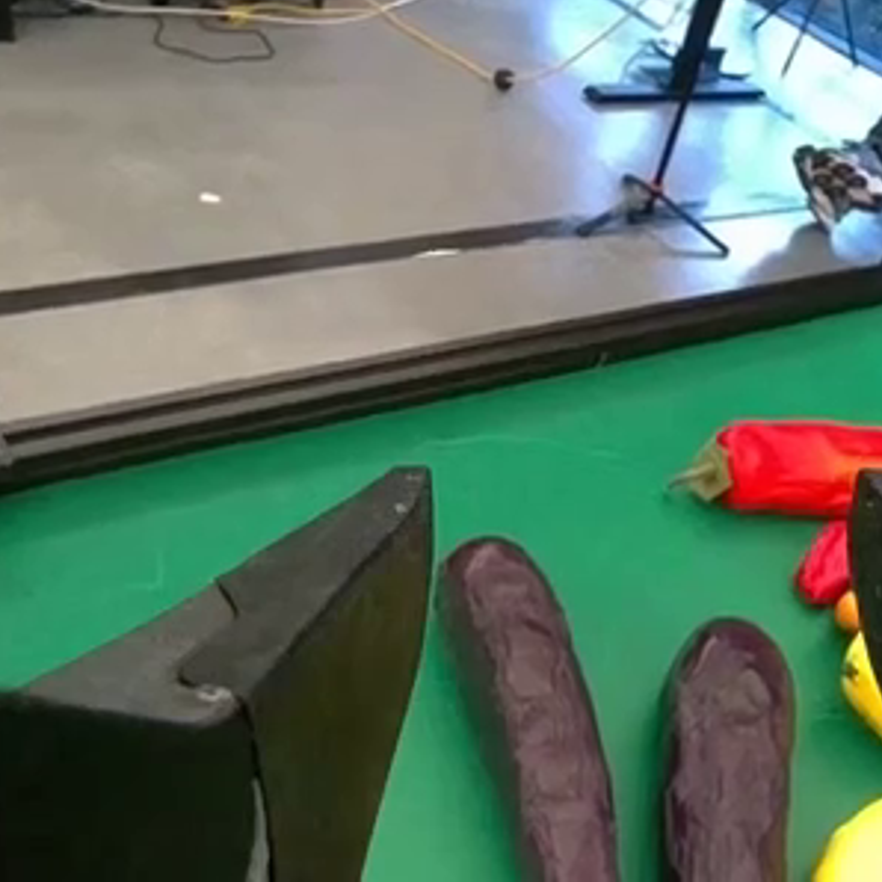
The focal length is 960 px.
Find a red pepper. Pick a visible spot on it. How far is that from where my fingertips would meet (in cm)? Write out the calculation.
Where the fingertips would meet: pixel (624, 525), depth: about 11.0 cm
Red pepper: pixel (773, 466), depth: about 39.6 cm
Forward = object depth - fingertip depth = 39.6 - 11.0 = 28.6 cm
Right of the fingertips: about 8.8 cm
Down from the fingertips: about 2.6 cm
Distance = sqrt(forward^2 + right^2 + down^2) = sqrt(28.6^2 + 8.8^2 + 2.6^2) = 30.0 cm
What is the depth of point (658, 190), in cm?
237.3
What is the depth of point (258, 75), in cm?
246.0
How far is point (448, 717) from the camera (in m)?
0.303
